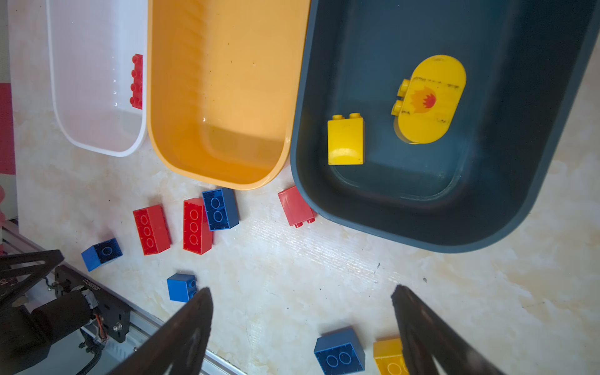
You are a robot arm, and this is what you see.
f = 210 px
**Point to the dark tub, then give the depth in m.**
(389, 182), 0.211 m

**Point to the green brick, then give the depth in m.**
Green brick not visible

